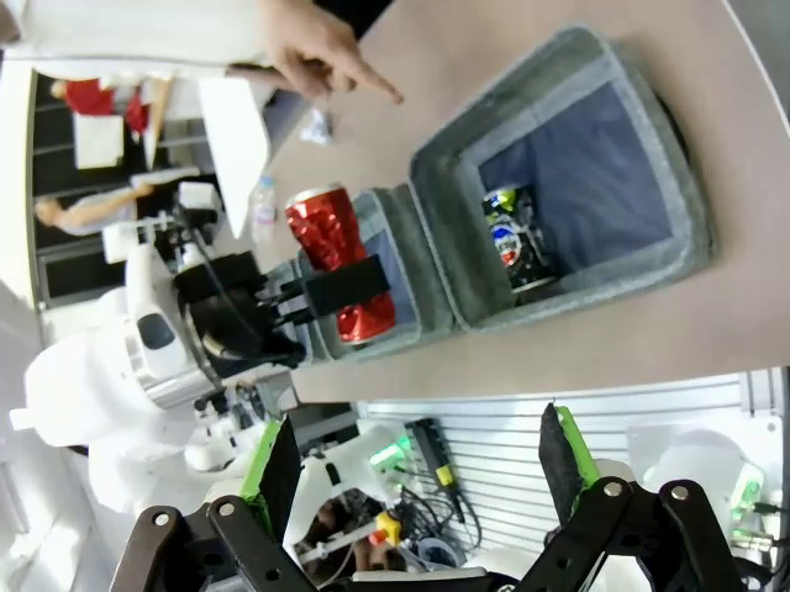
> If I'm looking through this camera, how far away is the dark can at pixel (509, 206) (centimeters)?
46.5
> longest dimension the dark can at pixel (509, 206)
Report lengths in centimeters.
11.2
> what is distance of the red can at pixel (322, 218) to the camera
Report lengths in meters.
0.337
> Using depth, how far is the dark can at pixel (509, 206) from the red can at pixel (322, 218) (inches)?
8.8
